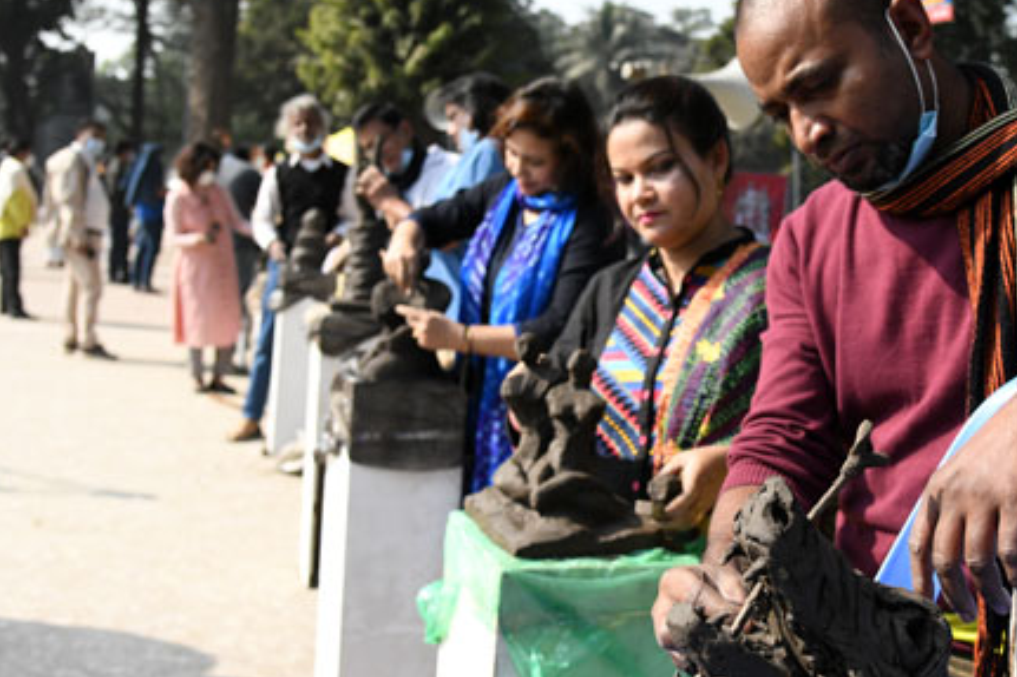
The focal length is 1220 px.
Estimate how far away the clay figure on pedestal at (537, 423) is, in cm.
275.0
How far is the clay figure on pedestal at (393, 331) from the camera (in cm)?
369.8
